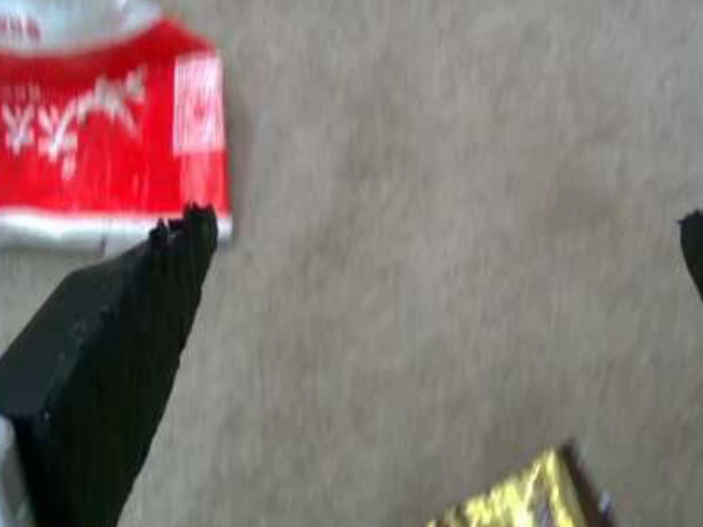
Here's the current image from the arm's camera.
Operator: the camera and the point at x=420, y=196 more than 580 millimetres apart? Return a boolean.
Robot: False
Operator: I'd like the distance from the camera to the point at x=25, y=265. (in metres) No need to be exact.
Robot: 0.28
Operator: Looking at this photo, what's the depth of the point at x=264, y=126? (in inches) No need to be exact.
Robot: 12
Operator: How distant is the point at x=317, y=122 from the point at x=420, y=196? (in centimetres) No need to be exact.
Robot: 7
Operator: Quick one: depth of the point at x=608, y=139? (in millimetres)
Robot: 256
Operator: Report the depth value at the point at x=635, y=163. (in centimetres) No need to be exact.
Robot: 25
